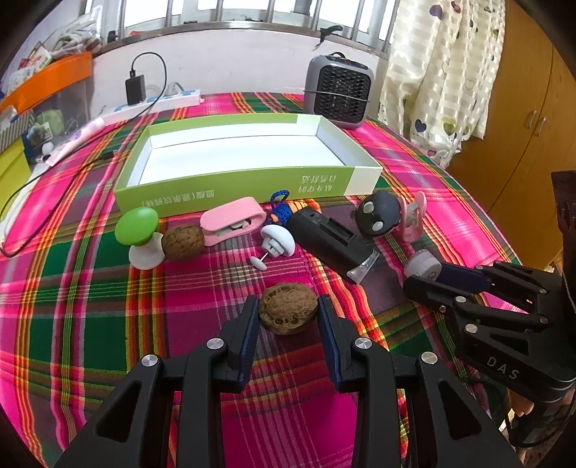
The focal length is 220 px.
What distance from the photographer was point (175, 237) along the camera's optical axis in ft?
0.410

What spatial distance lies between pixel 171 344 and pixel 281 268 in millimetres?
86

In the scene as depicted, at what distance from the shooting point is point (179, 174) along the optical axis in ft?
0.659

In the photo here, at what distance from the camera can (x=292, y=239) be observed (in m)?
0.142

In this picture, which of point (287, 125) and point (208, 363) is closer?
point (208, 363)

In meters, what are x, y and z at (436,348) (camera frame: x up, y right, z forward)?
(-0.075, 0.107, 0.120)

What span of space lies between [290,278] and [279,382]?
67 millimetres

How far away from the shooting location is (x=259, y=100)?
0.433 meters

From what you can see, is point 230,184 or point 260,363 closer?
point 260,363

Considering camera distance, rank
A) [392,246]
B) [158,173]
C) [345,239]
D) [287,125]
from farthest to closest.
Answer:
[287,125], [158,173], [392,246], [345,239]

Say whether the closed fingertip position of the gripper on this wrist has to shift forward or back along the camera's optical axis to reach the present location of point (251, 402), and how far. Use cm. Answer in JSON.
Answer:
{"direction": "back", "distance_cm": 3.9}

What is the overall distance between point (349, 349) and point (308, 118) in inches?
11.66

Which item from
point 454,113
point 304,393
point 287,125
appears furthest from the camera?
point 454,113

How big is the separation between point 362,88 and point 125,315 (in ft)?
1.384

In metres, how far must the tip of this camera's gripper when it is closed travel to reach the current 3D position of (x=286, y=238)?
0.040

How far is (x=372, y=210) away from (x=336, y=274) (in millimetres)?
68

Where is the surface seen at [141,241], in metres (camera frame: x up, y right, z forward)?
(0.002, -0.088, 0.113)

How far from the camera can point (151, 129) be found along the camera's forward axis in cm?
21.1

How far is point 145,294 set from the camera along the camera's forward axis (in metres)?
0.120

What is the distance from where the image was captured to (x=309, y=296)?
11.0 cm

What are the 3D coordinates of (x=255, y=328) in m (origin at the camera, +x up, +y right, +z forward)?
(-0.039, -0.015, 0.096)

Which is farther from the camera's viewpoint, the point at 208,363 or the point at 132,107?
the point at 132,107

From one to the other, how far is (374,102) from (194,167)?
0.721m

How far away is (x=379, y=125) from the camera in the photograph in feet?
1.469

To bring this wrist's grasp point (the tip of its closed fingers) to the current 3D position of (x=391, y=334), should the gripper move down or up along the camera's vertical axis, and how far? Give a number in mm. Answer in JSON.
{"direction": "down", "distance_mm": 25}

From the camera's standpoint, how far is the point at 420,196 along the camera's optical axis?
15.7 centimetres

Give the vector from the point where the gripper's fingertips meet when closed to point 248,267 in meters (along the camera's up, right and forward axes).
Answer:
(0.020, -0.026, 0.015)
